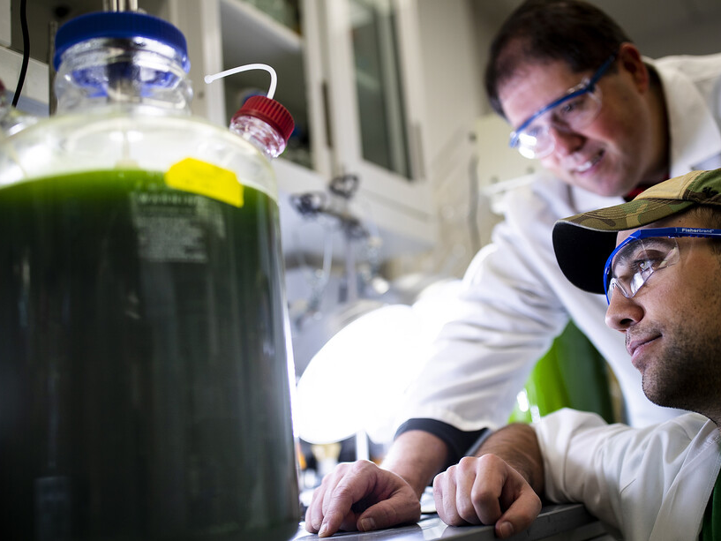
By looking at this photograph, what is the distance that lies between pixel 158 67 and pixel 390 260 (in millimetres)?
1881

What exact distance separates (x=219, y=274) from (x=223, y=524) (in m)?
0.19

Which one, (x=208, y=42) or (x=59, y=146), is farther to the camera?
(x=208, y=42)

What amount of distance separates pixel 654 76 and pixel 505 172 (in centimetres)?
92

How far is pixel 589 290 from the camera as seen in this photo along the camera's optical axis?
118 centimetres

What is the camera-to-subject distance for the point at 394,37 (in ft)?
7.68

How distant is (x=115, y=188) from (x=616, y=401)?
161 centimetres

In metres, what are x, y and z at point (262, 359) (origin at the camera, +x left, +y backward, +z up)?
(0.08, -0.62, -0.07)

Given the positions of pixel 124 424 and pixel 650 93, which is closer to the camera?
pixel 124 424

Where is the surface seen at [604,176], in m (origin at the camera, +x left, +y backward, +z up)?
(-0.49, -1.47, 0.19)

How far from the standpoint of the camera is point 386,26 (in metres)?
2.32

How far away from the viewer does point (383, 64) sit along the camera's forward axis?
7.46 feet

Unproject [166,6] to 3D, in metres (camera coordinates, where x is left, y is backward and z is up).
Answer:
(0.34, -1.31, 0.46)

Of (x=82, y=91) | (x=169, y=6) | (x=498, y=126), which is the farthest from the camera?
(x=498, y=126)

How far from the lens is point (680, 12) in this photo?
13.1 ft

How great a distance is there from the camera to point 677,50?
13.8 ft

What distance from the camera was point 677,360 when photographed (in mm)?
944

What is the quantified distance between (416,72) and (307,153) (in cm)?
71

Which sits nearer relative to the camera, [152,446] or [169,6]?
[152,446]

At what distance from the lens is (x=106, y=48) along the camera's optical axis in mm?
671

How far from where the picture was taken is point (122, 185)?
58 centimetres

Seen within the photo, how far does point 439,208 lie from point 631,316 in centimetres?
169

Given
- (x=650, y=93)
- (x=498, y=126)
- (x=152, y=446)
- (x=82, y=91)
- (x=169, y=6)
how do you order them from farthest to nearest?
1. (x=498, y=126)
2. (x=650, y=93)
3. (x=169, y=6)
4. (x=82, y=91)
5. (x=152, y=446)
